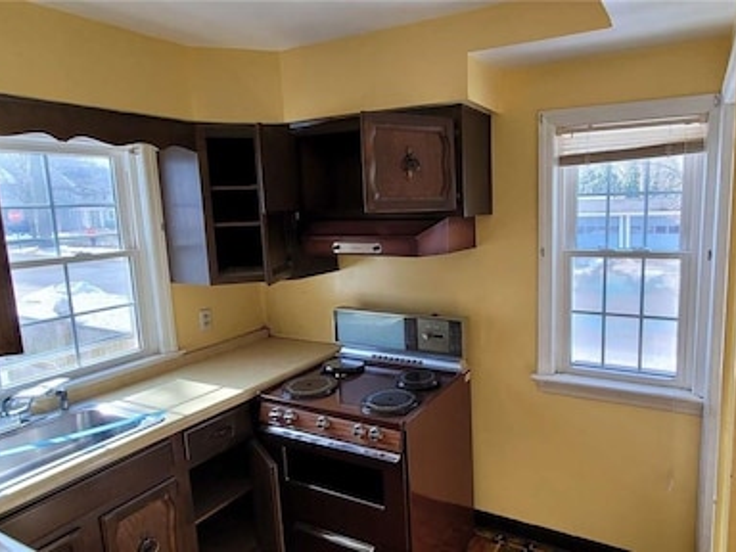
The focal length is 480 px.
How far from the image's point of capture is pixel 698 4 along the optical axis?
4.43 ft

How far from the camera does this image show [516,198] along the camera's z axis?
207 centimetres

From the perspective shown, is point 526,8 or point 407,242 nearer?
point 526,8

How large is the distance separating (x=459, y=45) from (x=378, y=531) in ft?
6.35

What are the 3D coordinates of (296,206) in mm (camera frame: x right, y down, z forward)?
(-323, -336, 2367)

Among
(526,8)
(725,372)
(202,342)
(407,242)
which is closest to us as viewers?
(725,372)

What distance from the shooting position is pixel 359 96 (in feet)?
7.12

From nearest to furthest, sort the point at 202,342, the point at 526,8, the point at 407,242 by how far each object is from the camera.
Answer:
1. the point at 526,8
2. the point at 407,242
3. the point at 202,342

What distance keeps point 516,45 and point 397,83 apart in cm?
53

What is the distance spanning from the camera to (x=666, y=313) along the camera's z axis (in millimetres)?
1841

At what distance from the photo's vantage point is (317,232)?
236cm

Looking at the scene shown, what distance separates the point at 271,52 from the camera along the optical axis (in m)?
2.41

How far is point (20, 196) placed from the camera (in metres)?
2.07

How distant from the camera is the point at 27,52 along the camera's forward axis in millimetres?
1914

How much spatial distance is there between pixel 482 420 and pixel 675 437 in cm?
87

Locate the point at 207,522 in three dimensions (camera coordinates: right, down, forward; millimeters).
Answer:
(-728, 1162, 2387)

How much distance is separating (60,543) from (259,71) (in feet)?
6.63

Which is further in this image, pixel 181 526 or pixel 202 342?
pixel 202 342

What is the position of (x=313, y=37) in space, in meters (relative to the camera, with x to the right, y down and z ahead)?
(-0.23, -1.08, 2.22)

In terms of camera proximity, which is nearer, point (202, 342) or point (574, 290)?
point (574, 290)

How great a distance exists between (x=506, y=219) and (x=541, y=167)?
0.27 meters

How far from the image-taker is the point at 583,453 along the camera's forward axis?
206cm

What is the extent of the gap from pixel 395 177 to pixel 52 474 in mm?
1457
